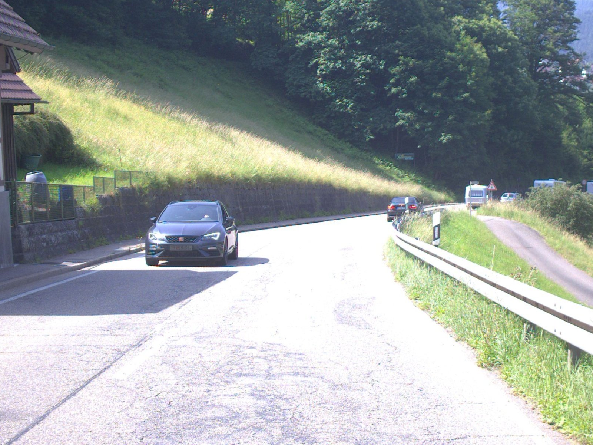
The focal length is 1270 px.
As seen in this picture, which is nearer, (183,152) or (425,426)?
(425,426)

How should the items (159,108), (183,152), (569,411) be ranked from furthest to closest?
(159,108), (183,152), (569,411)

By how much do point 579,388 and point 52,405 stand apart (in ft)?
12.5

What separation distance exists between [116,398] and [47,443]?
189 centimetres

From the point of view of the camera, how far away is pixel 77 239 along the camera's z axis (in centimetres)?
3178

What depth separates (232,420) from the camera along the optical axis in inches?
341

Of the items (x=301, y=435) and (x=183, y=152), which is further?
(x=183, y=152)

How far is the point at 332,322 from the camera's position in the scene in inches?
618

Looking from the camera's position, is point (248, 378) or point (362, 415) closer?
point (362, 415)

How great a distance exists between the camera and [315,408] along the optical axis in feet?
30.5

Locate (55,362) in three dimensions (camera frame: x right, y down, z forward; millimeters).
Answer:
(-2185, 1264, 11530)

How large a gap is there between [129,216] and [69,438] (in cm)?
3402

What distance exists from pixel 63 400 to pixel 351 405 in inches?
84.0

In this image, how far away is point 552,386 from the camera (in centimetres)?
964

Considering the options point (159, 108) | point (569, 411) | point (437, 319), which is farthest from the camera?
point (159, 108)

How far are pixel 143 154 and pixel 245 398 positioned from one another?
39632 millimetres

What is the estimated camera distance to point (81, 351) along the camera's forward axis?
12299 mm

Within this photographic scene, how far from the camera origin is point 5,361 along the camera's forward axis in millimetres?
11640

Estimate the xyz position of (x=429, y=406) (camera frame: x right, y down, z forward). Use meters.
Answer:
(1.00, 1.37, 9.56)

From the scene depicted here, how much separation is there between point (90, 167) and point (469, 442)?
3909cm

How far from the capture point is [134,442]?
781 centimetres

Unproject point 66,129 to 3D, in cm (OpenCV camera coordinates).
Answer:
(-834, -333, 4594)

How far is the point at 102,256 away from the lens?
3068 cm
